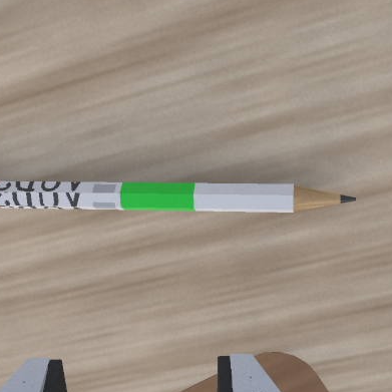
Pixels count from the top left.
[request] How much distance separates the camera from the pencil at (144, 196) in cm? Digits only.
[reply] 19.9
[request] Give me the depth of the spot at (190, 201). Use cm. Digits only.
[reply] 19.7
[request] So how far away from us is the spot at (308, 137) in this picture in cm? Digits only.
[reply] 19.5
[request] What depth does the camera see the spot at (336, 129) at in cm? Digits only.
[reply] 19.3
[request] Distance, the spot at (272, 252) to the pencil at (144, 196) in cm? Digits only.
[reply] 4.2
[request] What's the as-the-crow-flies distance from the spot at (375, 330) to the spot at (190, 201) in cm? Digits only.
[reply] 7.0
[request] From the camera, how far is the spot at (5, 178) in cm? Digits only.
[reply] 21.3
